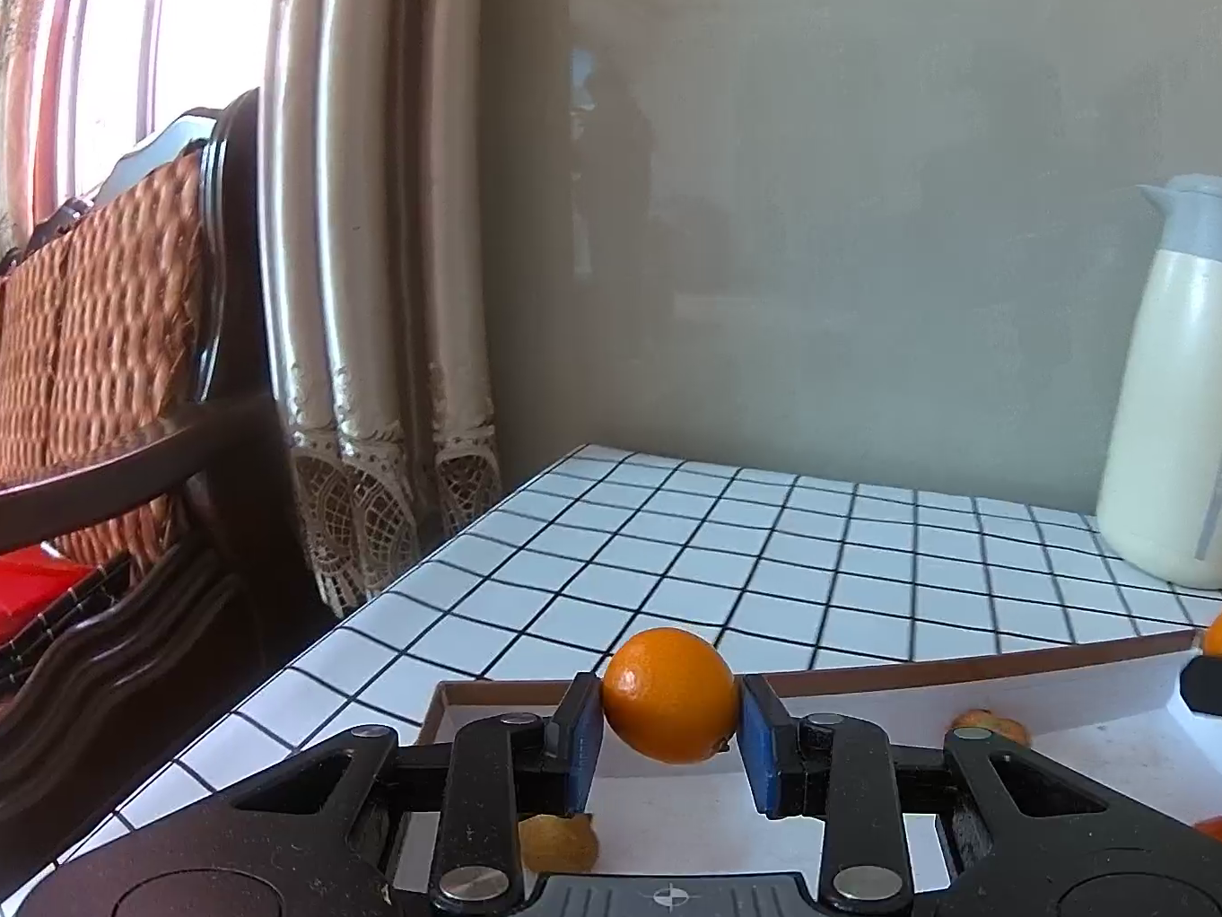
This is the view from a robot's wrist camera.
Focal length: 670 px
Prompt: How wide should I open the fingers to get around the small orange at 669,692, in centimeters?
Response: 3.2

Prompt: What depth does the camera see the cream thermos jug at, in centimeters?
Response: 32.6

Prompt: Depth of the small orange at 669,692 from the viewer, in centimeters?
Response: 13.8

